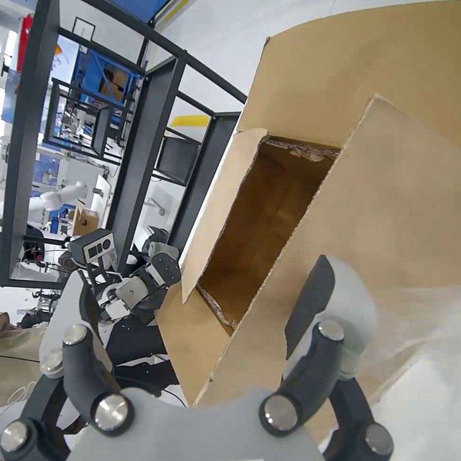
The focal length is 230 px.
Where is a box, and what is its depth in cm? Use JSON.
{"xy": [85, 221], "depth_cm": 191.0}
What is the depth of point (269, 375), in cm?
14.5
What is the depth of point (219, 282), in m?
0.396
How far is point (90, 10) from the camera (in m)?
2.210
